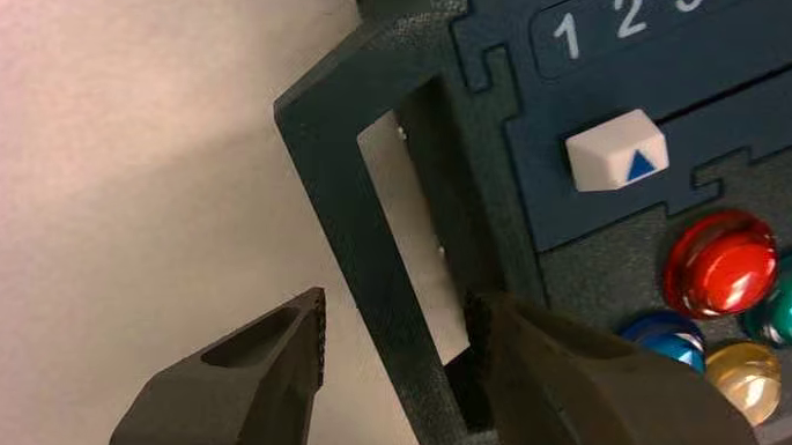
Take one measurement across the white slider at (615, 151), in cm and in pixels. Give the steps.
Physical size ≈ 1.6 cm
Edges: (603, 123), (630, 184)
Apparent size = √((630 − 603)² + (184 − 123)²) = 67 px
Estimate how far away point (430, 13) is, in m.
0.104
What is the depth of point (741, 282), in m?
0.132
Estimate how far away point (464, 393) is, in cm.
15.4
